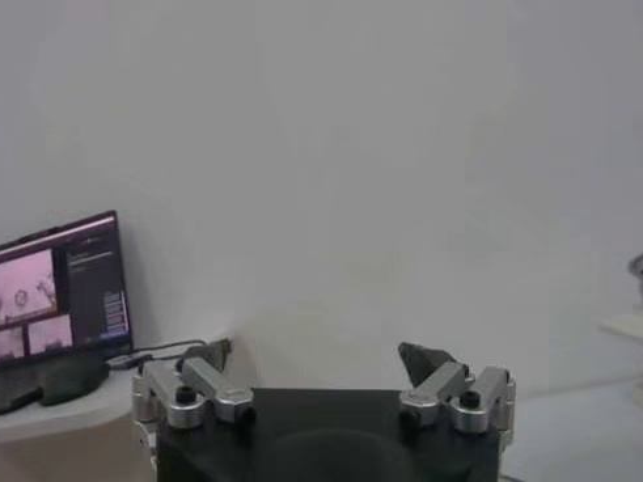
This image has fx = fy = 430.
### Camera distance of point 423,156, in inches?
27.7 in

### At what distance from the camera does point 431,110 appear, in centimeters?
69.9 cm

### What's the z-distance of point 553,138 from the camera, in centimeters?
66.5 cm

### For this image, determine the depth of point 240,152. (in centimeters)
76.4 cm

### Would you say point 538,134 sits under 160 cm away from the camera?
Yep

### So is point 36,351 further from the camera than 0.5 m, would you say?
Yep

